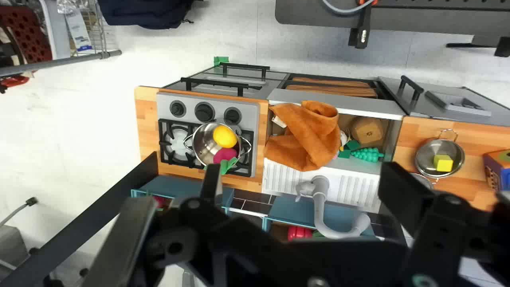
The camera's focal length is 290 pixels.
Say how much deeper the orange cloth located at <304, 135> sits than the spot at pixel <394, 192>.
Around 56.4 cm, I think.
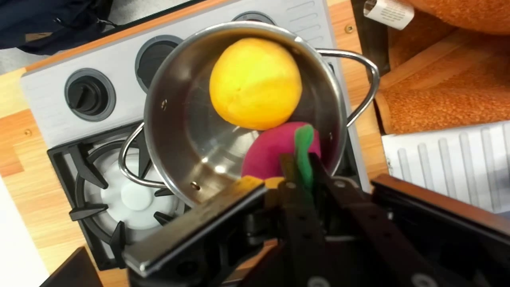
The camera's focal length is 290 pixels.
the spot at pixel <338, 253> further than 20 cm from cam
Nope.
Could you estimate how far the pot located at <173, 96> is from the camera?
The pot located at <173, 96> sits about 20.2 cm away.
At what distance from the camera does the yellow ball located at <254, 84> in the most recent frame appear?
17.2 cm from the camera.
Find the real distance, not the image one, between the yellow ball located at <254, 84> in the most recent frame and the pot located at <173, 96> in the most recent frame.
I'd say 6.4 cm.
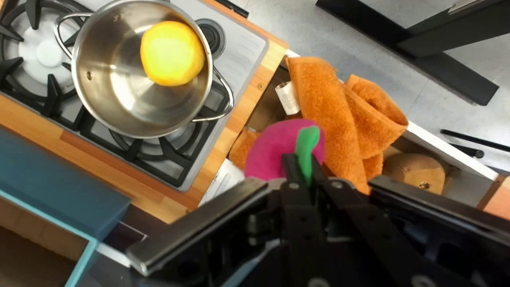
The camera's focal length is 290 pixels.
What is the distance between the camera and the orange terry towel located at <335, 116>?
Looks like 33.1 cm.
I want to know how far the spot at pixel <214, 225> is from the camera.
The spot at pixel <214, 225> sits about 9.5 cm away.
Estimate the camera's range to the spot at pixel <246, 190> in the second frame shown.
The spot at pixel <246, 190> in the second frame shown sits about 10.9 cm away.
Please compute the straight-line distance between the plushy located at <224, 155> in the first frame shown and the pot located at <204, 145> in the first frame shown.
About 6.3 cm, straight-line.
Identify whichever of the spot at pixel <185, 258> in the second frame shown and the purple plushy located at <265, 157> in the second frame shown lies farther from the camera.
That's the purple plushy located at <265, 157> in the second frame shown.
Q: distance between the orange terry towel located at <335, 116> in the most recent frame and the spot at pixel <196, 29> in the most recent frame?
Just about 17.5 cm.
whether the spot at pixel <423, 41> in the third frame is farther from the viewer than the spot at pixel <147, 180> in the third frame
Yep.
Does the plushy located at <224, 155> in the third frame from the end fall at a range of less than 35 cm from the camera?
Nope.
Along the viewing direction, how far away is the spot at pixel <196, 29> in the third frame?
About 26.2 cm from the camera.
